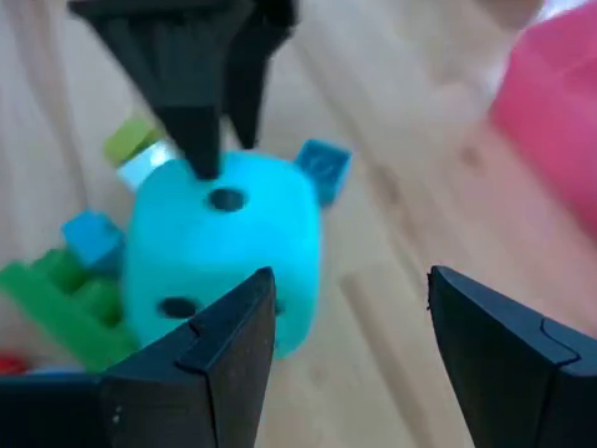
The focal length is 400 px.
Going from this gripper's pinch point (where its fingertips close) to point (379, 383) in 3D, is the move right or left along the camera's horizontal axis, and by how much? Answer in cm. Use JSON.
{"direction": "right", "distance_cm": 2.9}

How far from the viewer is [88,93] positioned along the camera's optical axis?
31.9 cm

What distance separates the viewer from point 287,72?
0.324 meters

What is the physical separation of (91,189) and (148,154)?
0.058 metres

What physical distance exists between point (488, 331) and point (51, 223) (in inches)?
11.05

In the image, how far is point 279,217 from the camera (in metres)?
0.175

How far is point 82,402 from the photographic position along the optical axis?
0.036 meters

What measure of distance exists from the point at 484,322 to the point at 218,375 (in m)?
0.049

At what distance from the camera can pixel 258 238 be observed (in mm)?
168

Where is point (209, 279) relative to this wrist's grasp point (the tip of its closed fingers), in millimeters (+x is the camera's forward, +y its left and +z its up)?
(54, 52, -3)

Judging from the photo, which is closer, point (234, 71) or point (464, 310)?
point (464, 310)

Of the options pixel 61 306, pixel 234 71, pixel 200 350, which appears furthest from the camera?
pixel 234 71

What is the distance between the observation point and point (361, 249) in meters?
0.260

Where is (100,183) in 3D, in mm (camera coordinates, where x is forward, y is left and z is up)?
(285, 135, 28)

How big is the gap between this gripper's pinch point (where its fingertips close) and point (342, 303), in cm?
14.1

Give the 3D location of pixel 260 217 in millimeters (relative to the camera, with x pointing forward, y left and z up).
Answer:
(173, 16, 3)

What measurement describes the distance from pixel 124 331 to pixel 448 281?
0.586ft

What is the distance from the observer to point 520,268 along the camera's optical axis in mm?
251

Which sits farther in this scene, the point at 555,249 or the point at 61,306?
the point at 555,249

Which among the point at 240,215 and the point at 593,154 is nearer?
the point at 240,215

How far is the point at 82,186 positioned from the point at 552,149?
0.316 metres

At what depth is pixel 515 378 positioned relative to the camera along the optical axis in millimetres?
66

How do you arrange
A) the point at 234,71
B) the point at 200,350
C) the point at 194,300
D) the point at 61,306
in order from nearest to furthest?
the point at 200,350 < the point at 194,300 < the point at 61,306 < the point at 234,71

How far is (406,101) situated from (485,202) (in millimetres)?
100

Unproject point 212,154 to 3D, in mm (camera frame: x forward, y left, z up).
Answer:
(175, 36, 29)

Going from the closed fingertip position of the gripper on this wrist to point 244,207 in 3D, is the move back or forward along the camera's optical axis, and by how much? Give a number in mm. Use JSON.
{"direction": "forward", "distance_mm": 65}

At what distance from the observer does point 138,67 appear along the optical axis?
0.157 m
